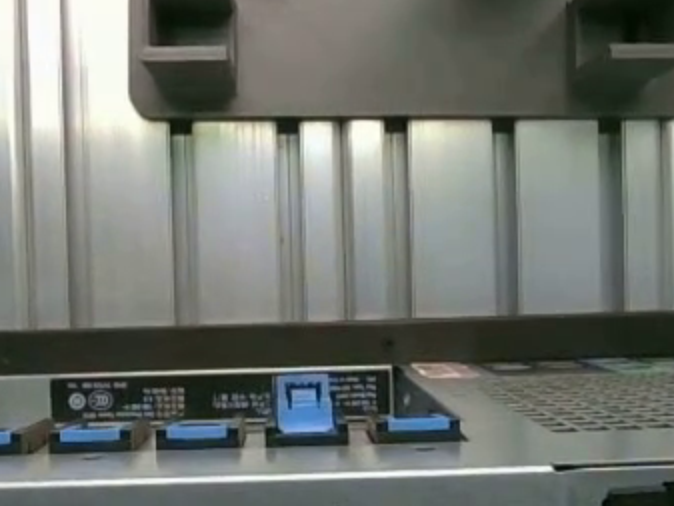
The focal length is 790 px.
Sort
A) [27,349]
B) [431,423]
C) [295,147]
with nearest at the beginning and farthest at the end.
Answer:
[431,423] < [27,349] < [295,147]

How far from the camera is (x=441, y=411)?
189 millimetres

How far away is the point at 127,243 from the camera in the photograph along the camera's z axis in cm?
28.7

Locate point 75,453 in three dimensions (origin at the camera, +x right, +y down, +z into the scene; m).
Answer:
(-0.048, 0.037, 0.140)

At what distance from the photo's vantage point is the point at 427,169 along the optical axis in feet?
0.970

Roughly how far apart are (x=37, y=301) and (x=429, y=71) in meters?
0.167

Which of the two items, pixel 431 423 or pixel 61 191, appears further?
pixel 61 191

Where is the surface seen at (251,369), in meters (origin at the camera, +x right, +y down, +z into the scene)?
(-0.030, 0.041, 0.274)

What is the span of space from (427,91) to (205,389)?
5.28 inches

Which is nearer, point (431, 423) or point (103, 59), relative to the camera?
point (431, 423)

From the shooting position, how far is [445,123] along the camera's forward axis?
297 millimetres

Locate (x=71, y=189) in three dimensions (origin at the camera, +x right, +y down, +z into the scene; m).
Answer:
(-0.098, -0.024, 0.286)

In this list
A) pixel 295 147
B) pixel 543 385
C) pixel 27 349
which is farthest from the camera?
pixel 295 147

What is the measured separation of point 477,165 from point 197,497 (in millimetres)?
203

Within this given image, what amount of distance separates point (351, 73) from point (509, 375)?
12.3 centimetres

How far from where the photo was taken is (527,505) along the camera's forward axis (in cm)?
12.4

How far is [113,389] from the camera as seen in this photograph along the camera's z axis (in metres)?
0.270

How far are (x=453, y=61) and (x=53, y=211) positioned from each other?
0.514 ft

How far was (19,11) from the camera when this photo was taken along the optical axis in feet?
0.945

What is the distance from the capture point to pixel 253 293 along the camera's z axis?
0.289 m

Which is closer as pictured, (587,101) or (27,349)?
(27,349)

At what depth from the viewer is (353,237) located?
29.3cm

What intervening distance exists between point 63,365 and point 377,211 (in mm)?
126
